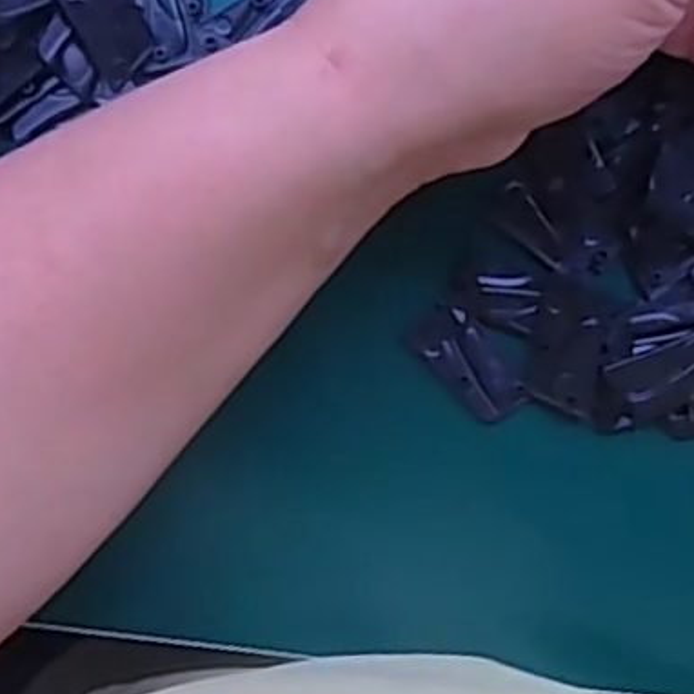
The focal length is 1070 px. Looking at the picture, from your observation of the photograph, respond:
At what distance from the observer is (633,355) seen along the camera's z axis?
0.887 ft

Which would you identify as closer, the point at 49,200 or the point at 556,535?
the point at 49,200

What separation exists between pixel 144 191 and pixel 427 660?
132 mm

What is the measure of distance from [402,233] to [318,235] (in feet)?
0.166

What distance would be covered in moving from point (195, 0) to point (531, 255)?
0.109m

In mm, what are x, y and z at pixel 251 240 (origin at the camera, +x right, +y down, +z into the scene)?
(-20, -22, 216)

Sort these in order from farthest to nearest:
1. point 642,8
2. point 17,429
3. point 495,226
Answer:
point 495,226, point 17,429, point 642,8

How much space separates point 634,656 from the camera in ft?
0.957

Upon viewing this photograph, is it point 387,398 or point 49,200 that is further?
point 387,398

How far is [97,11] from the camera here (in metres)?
0.261

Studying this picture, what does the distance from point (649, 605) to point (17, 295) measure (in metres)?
0.182

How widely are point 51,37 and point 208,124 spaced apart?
0.251ft

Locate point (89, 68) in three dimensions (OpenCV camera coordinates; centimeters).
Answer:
(-6.6, -7.1, 26.7)

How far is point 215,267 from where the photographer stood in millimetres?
216

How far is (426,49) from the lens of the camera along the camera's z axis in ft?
0.652

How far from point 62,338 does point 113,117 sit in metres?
0.047

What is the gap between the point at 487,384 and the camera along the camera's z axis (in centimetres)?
27.9

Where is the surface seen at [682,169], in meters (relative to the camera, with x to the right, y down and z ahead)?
(0.082, -0.044, 0.263)

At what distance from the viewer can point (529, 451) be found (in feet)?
0.929

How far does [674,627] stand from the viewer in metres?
0.289

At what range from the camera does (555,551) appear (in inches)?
11.37

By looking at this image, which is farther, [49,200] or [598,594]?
[598,594]

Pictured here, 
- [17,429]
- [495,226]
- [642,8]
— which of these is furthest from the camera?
[495,226]
